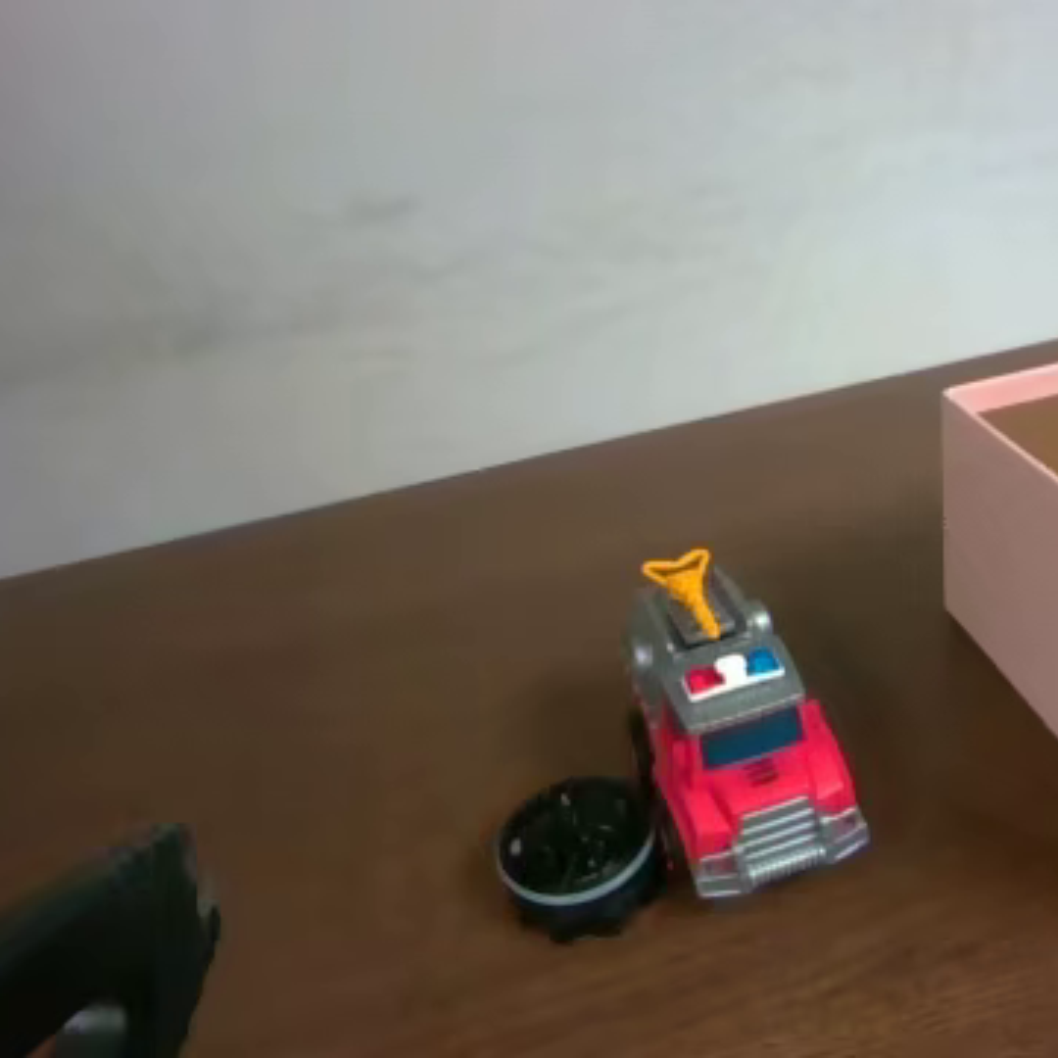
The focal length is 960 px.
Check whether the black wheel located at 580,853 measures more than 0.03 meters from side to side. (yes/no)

Yes

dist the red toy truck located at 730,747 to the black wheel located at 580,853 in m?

0.062

